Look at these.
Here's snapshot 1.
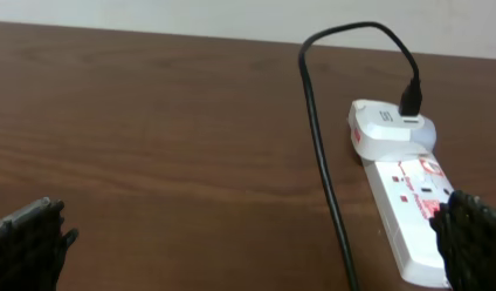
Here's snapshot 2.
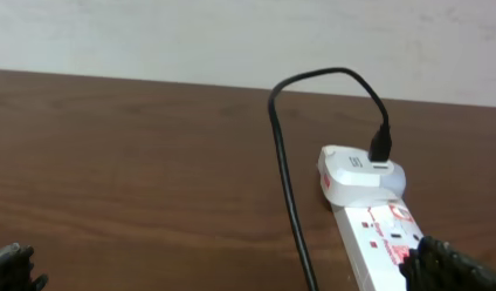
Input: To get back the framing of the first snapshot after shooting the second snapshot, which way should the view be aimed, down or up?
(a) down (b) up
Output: a
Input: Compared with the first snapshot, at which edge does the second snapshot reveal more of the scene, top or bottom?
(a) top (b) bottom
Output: a
